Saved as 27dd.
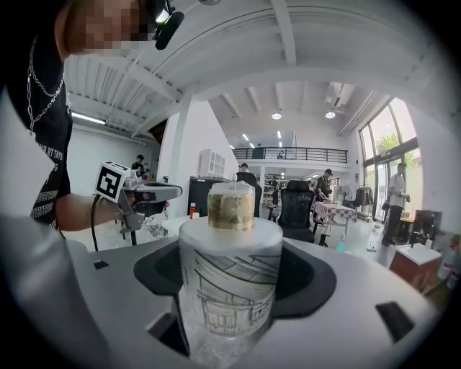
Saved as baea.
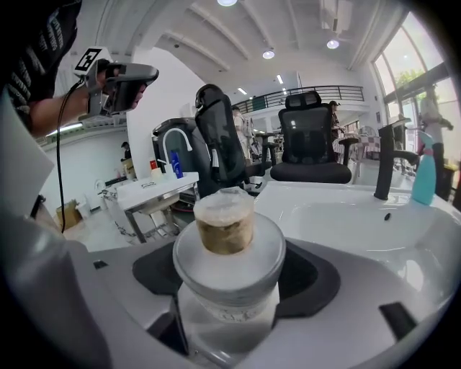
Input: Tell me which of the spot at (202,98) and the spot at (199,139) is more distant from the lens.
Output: The spot at (199,139).
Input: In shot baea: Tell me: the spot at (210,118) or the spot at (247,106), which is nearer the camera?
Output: The spot at (210,118).
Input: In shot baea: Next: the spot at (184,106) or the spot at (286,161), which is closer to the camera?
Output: The spot at (286,161).
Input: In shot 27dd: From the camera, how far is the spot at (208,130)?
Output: 10.3 ft.
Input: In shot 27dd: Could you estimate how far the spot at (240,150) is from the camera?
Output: 24.7 ft.
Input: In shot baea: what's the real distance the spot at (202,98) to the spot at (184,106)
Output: 6.7 ft.
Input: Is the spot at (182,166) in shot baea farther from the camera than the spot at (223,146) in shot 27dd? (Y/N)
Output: N.
